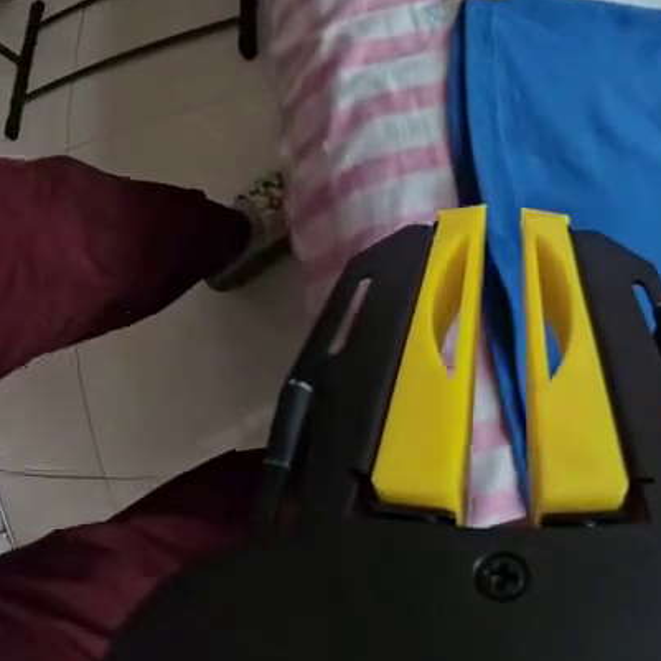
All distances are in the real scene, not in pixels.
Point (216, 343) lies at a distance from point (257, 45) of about 0.957 metres.
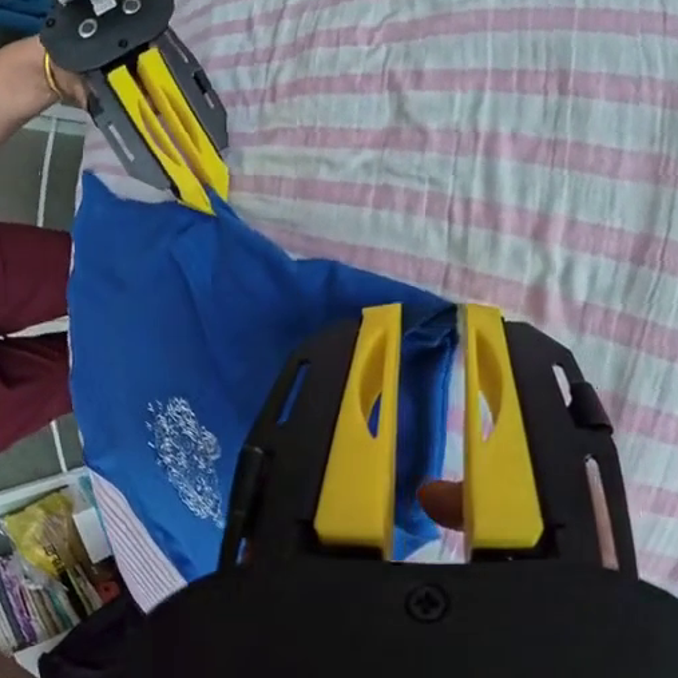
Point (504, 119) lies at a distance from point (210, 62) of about 0.368 metres.
